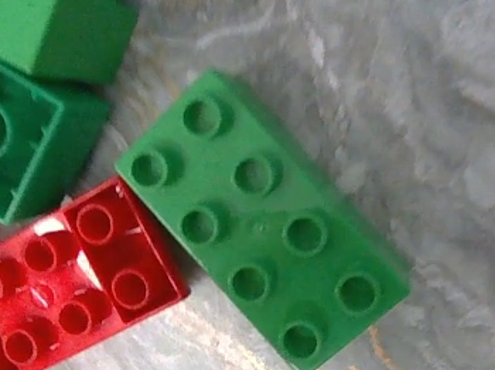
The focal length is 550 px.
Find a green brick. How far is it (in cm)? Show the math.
Pixel: (262, 219)
Edges: (167, 111), (362, 331)
Apparent span = sqrt((362 - 167)^2 + (331 - 111)^2) = 294 px
Physical span: about 6.3 cm
Depth = focal length * physical span / apparent span = 550 * 6.3 / 294 = 11.8 cm
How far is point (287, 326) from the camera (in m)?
0.116
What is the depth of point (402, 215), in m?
0.132
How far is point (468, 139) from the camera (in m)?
0.128
